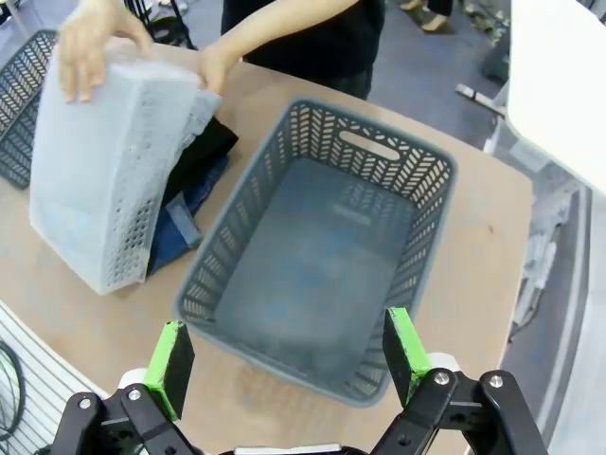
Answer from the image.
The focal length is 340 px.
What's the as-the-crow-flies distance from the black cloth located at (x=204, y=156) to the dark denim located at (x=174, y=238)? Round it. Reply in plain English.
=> Measured point to point, the black cloth located at (x=204, y=156) and the dark denim located at (x=174, y=238) are 12cm apart.
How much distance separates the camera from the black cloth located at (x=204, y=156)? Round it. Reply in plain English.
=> Relative to the camera, the black cloth located at (x=204, y=156) sits at a depth of 45cm.
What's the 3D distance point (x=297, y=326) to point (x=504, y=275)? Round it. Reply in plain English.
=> The actual distance between point (x=297, y=326) and point (x=504, y=275) is close to 32cm.
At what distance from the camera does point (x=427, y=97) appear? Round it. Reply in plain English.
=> The range from the camera to point (x=427, y=97) is 172cm.
